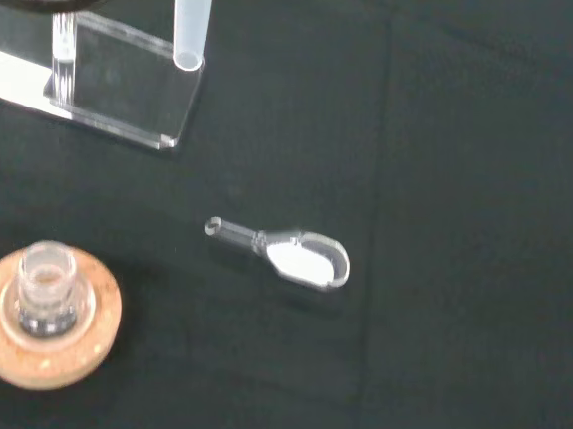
Is distance camera to point (473, 172) smaller than 30 cm? Reply YES or NO.
NO
Taking depth into account, what's the distance between point (547, 280) and point (138, 316), in cm? Round it.
34
quick q: point (322, 304) under 30 cm from the cam? Reply YES or NO.
NO
If I drew a straight line from point (473, 172) to point (227, 272), how long would it be, in cm? Round it.
26
